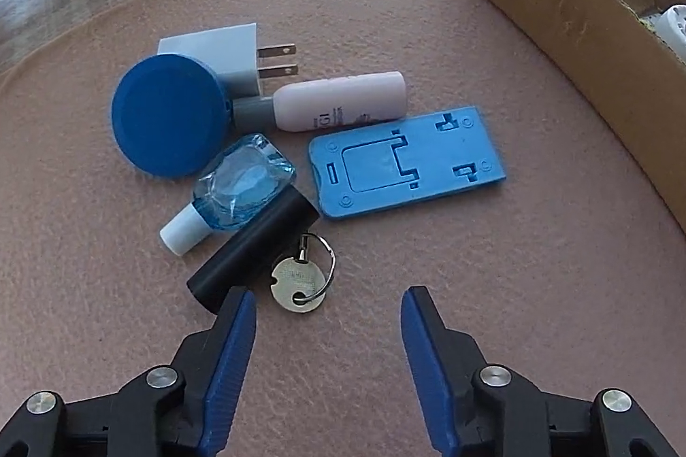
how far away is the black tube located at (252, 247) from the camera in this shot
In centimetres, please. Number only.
13.9
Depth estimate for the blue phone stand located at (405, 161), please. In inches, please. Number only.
6.5
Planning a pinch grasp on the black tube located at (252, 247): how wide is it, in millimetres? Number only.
17
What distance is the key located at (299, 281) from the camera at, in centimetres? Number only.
14.6
